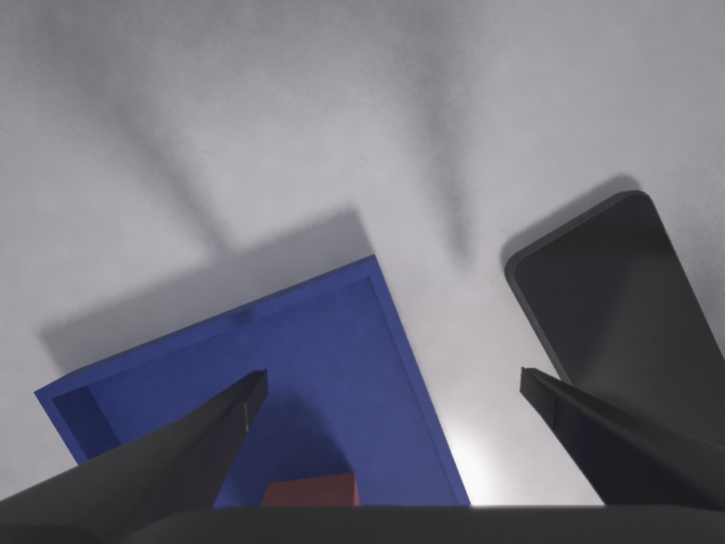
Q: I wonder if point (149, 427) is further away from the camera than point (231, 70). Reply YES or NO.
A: YES
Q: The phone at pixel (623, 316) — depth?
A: 16.1 cm
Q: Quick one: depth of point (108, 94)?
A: 14.9 cm
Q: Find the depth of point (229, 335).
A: 16.6 cm
